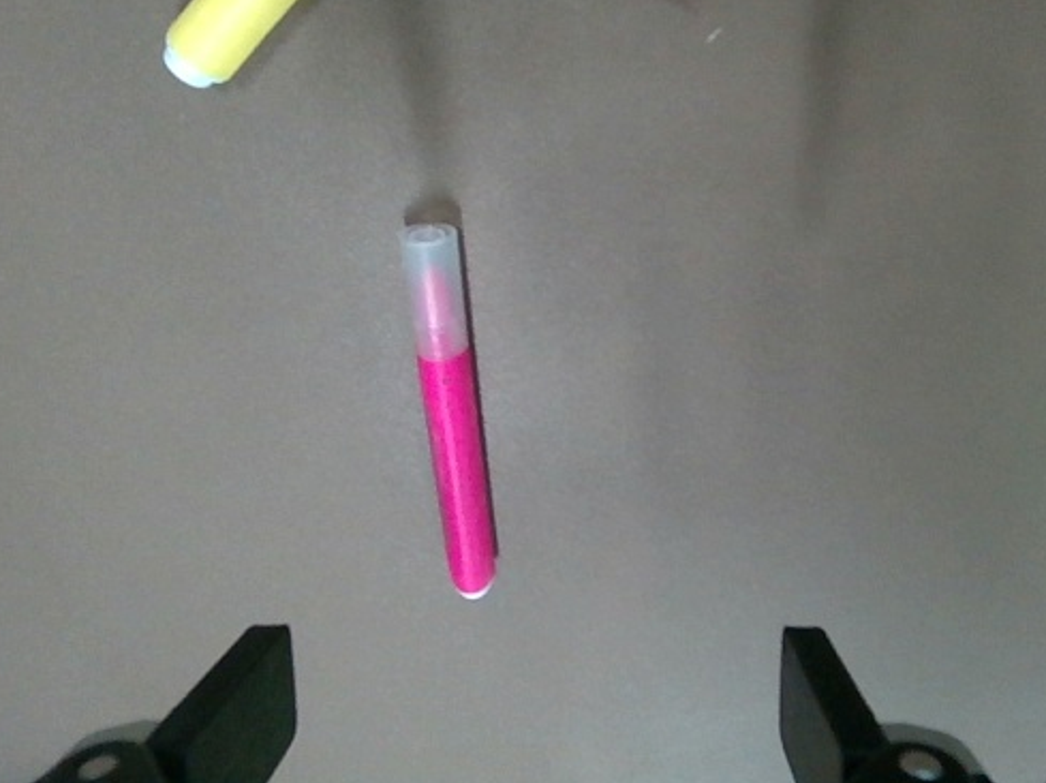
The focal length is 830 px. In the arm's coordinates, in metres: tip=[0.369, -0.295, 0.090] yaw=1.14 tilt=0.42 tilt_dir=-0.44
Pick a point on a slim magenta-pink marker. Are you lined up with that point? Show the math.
Slim magenta-pink marker: at (433, 259)
Where the gripper would land: (552, 399)
Error right in the picture ≈ -0.029 m
Error up in the picture ≈ 0.052 m
Picture right, in the arm's axes = (cos(yaw), sin(yaw)) = (cos(1.14), sin(1.14)) = (0.418, 0.909)
Picture up, in the arm's axes = (-sin(yaw), cos(yaw)) = (-0.909, 0.418)
Move = error right * picture right + error up * picture up = -0.029 * (0.418, 0.909) + 0.052 * (-0.909, 0.418) = (-0.059, -0.005) m
Goal = tip + move = (0.369, -0.295) + (-0.059, -0.005) = (0.310, -0.300) m
Length of the move = sqrt((-0.059)^2 + (-0.005)^2) = 0.059 m
Lined up (within 0.02 m)? 0.059 >= 0.02, so no
